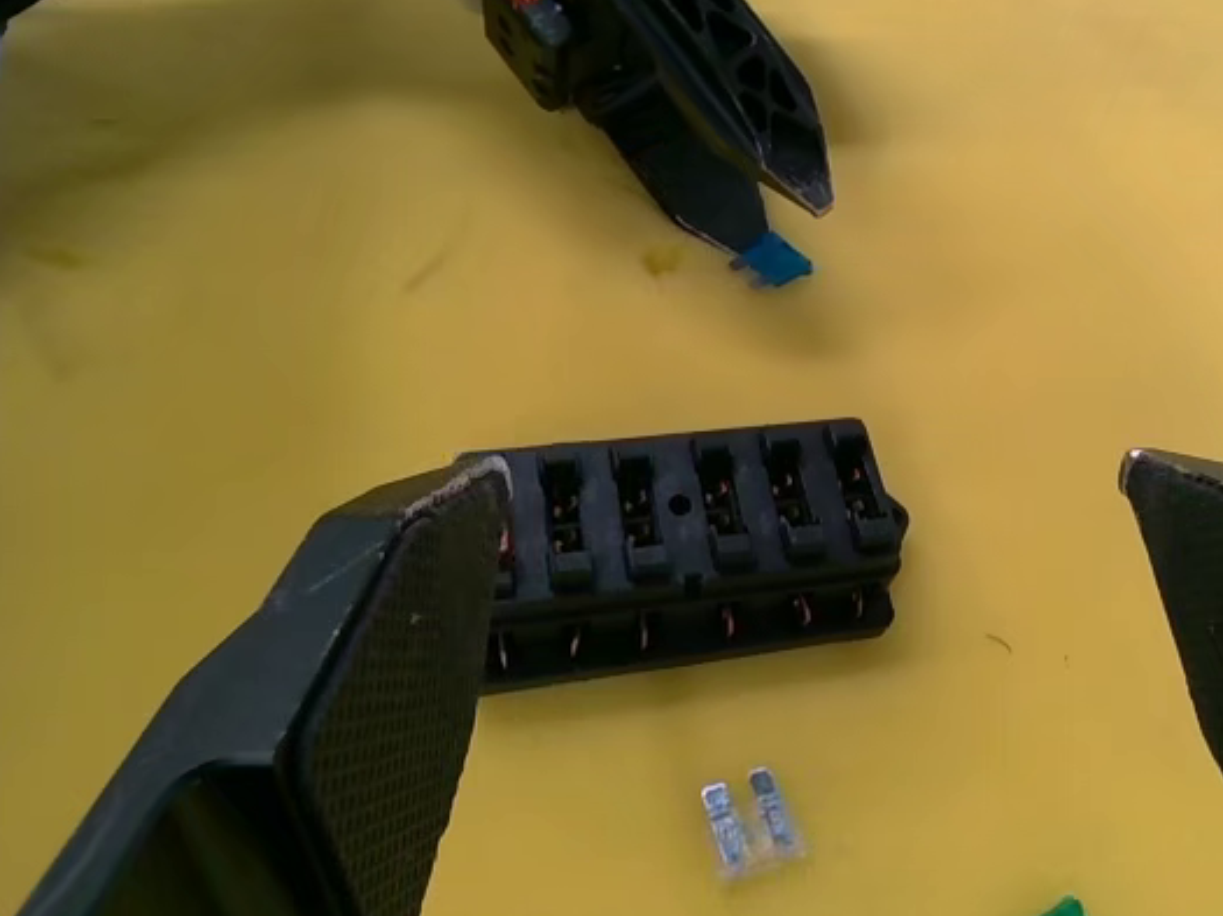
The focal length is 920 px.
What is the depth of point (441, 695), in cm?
8.1
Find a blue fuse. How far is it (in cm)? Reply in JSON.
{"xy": [776, 821], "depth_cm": 18.3}
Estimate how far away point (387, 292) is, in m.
0.236
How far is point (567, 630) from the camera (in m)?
0.181
